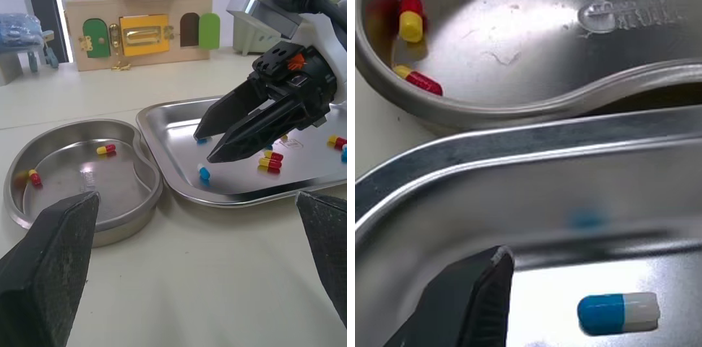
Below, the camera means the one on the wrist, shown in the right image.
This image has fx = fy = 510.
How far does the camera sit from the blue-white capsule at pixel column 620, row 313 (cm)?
12.2
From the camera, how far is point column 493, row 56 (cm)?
18.6
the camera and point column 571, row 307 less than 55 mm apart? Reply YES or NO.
NO.
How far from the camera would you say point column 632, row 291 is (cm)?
12.6
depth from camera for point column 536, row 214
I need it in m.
0.131
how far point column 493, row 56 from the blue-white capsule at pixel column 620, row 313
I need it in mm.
105
